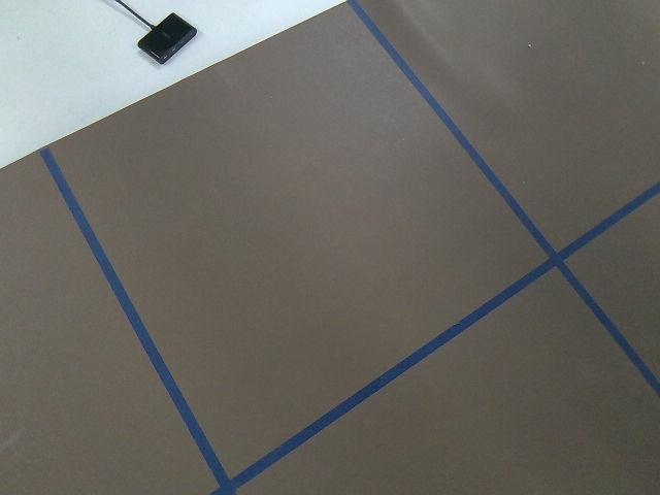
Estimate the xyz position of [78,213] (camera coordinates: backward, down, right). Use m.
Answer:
(-0.499, -0.037, -0.262)

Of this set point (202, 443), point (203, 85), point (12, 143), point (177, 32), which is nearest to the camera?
point (202, 443)

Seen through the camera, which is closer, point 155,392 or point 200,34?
point 155,392

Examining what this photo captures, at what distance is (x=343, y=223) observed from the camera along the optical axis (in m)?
0.513

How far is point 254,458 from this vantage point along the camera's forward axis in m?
0.443

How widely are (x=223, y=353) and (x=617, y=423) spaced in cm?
39.4

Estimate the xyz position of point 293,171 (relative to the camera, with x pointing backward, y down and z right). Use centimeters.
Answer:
(-52.7, -8.6, -4.0)

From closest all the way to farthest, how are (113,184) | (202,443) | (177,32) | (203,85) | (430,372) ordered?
(202,443)
(430,372)
(113,184)
(203,85)
(177,32)

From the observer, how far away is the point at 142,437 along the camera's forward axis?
44.2 cm

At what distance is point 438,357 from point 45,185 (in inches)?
17.56

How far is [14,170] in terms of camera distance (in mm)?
508

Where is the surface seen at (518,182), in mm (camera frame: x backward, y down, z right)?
(-540, -76, 212)

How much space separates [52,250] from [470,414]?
44.9 centimetres

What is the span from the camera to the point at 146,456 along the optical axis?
43.7 cm

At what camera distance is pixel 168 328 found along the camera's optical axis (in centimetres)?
47.1

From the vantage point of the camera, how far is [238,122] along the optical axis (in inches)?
21.25

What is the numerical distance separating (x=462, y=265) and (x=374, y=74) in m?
0.248

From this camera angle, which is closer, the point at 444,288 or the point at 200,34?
the point at 444,288

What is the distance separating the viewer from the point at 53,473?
42.8cm

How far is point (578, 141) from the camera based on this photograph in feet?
1.835

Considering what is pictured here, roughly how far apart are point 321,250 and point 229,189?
120 millimetres

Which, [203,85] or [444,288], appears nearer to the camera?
[444,288]

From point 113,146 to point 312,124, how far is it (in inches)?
8.65
